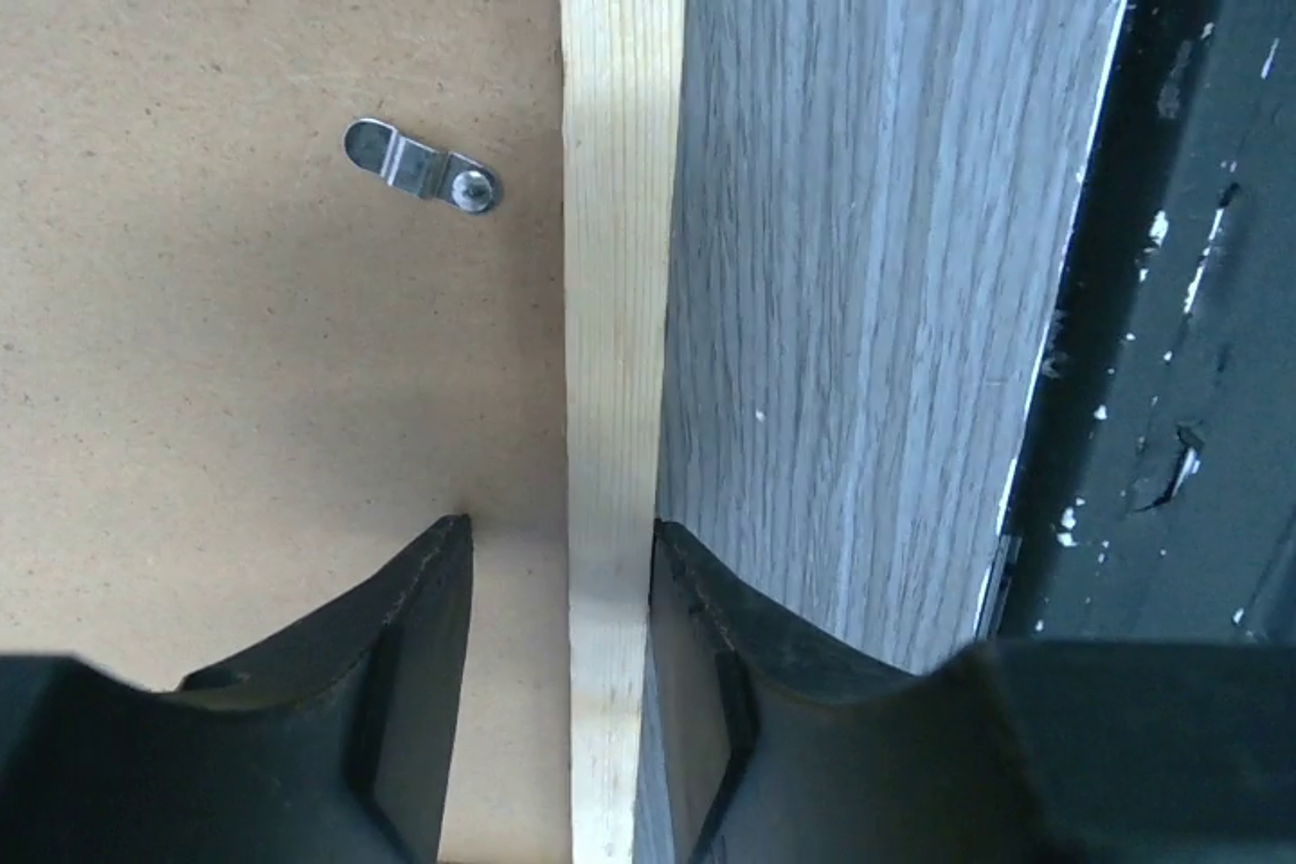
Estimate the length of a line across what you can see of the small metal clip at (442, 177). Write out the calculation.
True size ≈ 2.4 cm
Endpoints: (344, 136), (497, 200)
Size in the image = √((497 - 344)² + (200 - 136)²) = 166 px
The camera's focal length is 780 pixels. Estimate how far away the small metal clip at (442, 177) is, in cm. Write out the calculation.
Distance = focal length × true size / size in the image = 780 × 2.4 / 166 = 11.3 cm
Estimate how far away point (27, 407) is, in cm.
14.4
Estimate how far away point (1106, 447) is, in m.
0.138
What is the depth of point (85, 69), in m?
0.111
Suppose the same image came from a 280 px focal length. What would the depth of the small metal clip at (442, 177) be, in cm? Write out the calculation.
Distance = focal length × true size / size in the image = 280 × 2.4 / 166 = 4.0 cm
